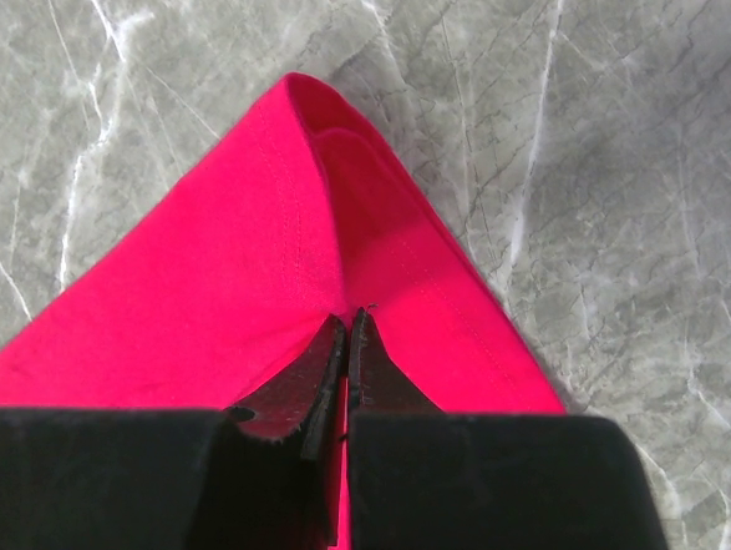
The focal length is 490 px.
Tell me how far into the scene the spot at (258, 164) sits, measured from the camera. That's 18.3 cm.
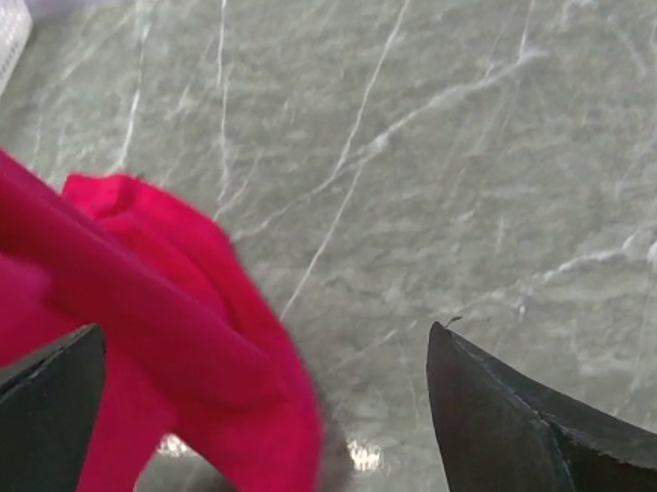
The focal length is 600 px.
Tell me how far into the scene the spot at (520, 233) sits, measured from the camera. That's 42.5 cm.
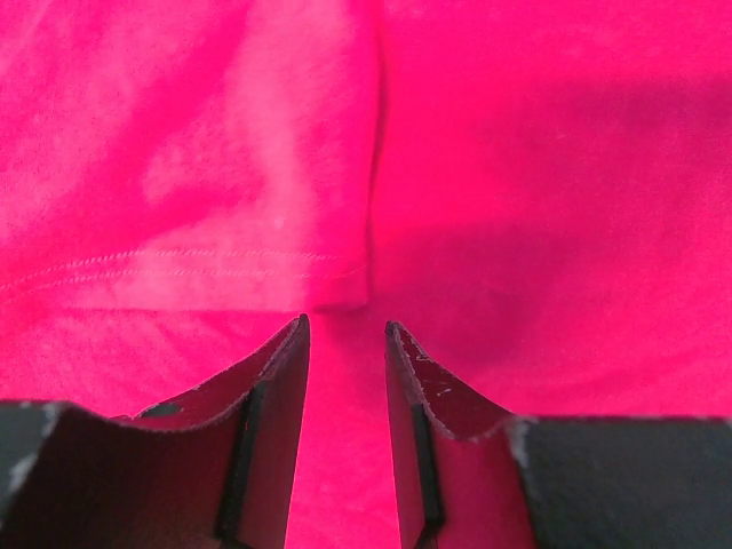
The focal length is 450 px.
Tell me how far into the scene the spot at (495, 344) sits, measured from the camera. That's 17.1 cm.
